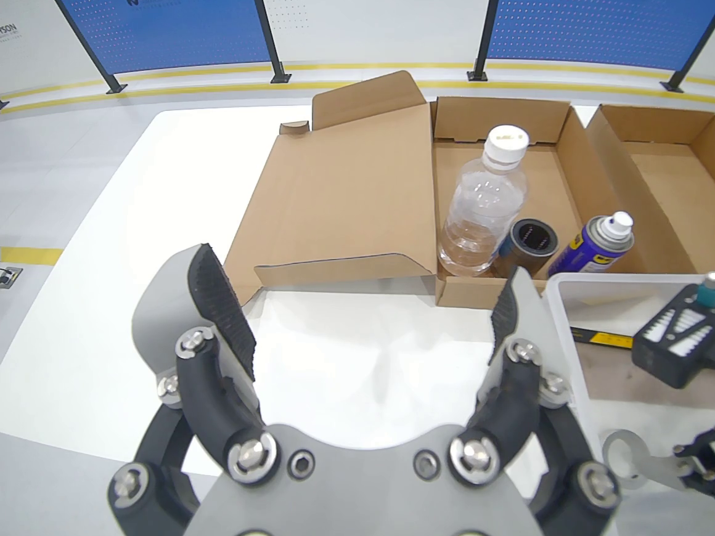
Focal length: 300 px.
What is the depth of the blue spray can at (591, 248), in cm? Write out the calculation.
True size ≈ 4.6 cm
Edge pixels: (578, 234), (610, 267)
Size in the image = √((610 − 578)² + (267 − 234)²) = 46 px
Distance from the camera = focal length × true size / size in the image = 300 × 4.6 / 46 = 30.0 cm
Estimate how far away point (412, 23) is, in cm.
189.4
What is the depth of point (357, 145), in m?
0.450
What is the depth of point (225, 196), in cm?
45.6
